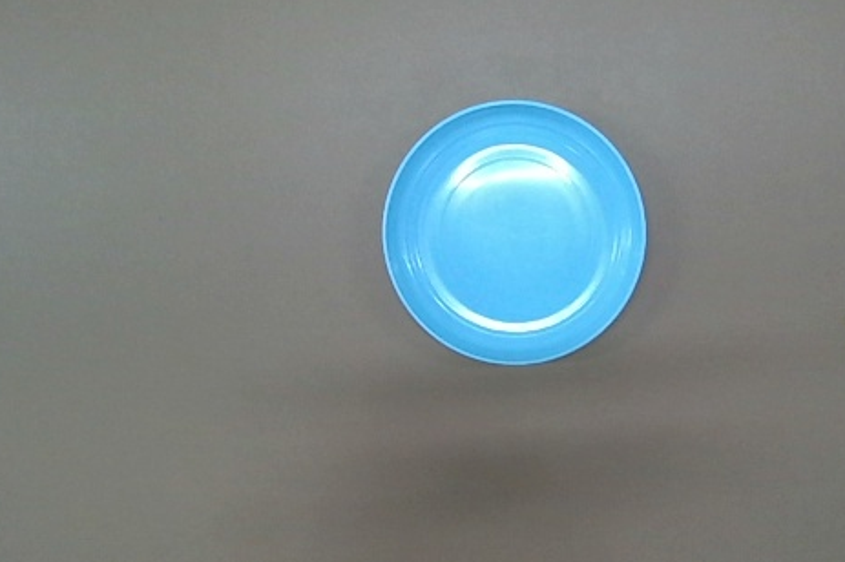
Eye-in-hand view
will need to grip the blue plate, how wide is it
(a) 35 cm
(b) 20 cm
=> (b)
